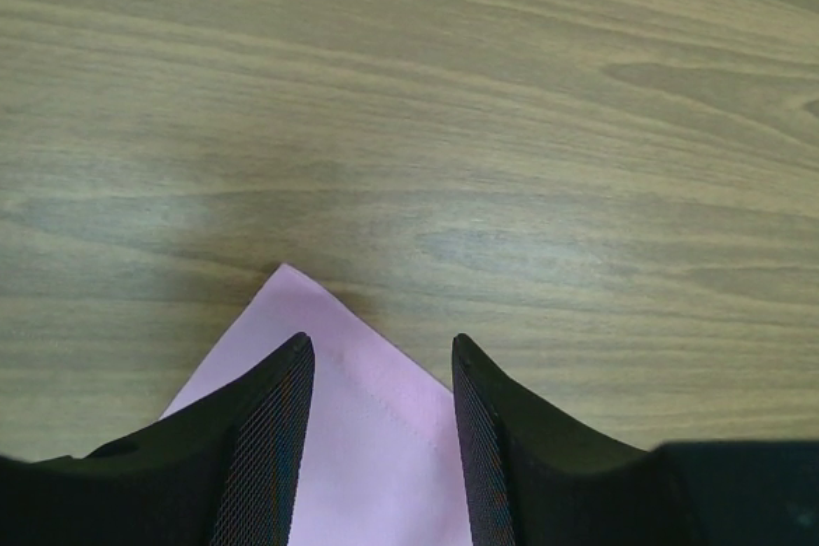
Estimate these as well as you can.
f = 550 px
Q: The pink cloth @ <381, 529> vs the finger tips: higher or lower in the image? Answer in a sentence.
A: The pink cloth @ <381, 529> is lower in the image.
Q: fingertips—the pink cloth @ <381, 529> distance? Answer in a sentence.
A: The pink cloth @ <381, 529> sits 9 cm from the gripper's fingertips.
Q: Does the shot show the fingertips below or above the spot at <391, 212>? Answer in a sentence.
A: The fingertips appear below the spot at <391, 212> in the shot.
